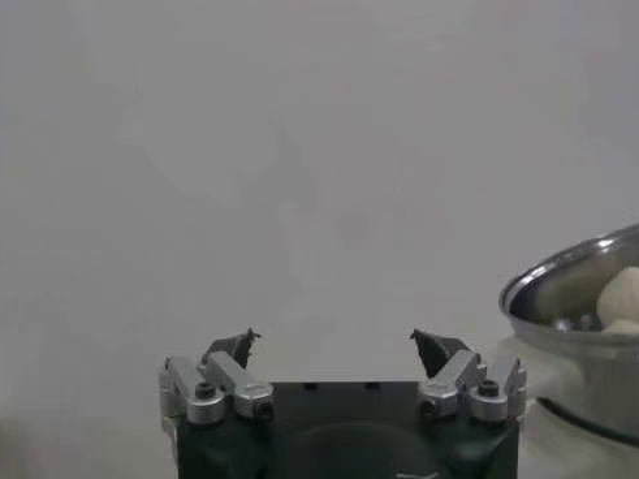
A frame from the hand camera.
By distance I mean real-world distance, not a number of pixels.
The distance separating point (52, 367) and point (167, 225) is roughly 10.3 inches.
Relative to the camera, point (0, 355) sits at a depth of 23.2 inches.
Point (167, 225) has a depth from the camera of 23.5 inches.
Point (620, 143) lies at roughly 25.7 inches from the camera.
Point (284, 69) is at a depth of 23.7 inches.
